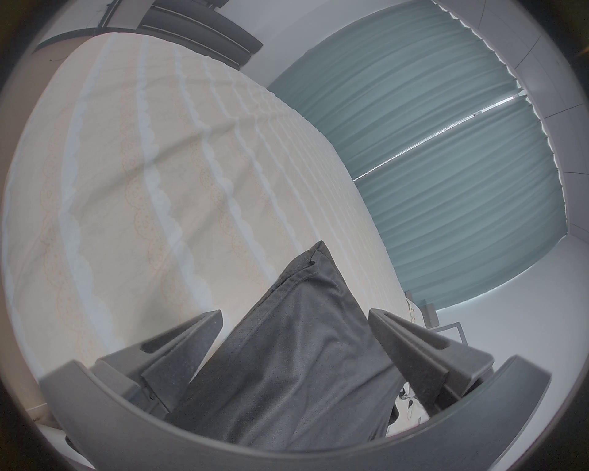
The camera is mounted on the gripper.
Prompt: Depth reading at the point at (211, 144) in cm? Number only.
Response: 17.3

Prompt: Where along the depth axis is the point at (187, 253), counting from the camera in cm? Number only.
Response: 11.4

Prompt: Is distance camera to the point at (307, 249) smaller than 62 cm? Return a boolean.
Response: True

Prompt: The point at (433, 168) and the point at (353, 224): which one is nearer to the camera?
Response: point at (353, 224)

Prompt: how far away is the point at (277, 297) from the camera in this shot
Answer in cm. Number only.
Response: 16.4

Prompt: how far is the point at (386, 236) from the point at (353, 224) in real life
Answer in cm. Number only.
Response: 111.5

Prompt: Let me know the depth of the point at (386, 236). Answer in cm. Number only.
Response: 143.9

